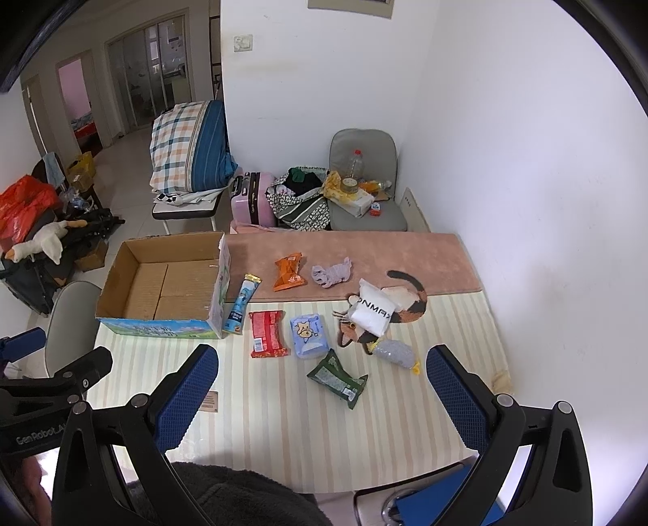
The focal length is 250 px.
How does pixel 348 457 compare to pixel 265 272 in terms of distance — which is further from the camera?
pixel 265 272

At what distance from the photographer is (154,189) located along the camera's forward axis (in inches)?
47.12

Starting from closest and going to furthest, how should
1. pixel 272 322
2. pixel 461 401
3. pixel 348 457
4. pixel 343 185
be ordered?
pixel 461 401 → pixel 348 457 → pixel 272 322 → pixel 343 185

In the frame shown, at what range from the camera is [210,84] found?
2684 millimetres

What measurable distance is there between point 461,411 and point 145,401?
0.383ft

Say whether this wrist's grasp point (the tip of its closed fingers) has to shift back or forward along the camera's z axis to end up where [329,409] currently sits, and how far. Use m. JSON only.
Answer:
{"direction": "forward", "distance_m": 0.351}

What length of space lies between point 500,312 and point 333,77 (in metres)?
1.209

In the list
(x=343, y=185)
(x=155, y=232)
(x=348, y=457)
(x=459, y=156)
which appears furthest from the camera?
(x=155, y=232)

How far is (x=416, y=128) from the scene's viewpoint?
3.425ft

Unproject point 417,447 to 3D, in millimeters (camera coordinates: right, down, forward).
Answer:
(214, 386, 429)

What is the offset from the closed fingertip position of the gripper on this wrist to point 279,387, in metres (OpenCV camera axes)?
(-0.093, 0.209, 0.370)

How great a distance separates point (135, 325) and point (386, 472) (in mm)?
649

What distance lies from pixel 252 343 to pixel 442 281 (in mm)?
568

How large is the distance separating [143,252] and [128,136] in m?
4.350

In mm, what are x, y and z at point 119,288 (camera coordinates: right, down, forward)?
(-561, 38, 524)

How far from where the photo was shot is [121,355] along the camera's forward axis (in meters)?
0.473

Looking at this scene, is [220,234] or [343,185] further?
[343,185]

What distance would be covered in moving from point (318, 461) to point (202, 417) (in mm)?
264

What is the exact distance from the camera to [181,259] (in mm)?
649

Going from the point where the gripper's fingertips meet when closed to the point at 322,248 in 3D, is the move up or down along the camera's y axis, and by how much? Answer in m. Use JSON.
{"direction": "up", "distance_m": 0.113}

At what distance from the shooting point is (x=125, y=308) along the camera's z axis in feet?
1.772

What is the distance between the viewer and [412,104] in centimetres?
102.3

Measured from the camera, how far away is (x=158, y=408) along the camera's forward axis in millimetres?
62

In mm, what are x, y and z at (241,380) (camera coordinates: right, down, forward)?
(-178, 235, 496)

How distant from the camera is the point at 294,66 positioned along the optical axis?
0.864 meters

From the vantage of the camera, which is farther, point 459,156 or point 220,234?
point 459,156

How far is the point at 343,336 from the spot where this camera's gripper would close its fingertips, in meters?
0.469
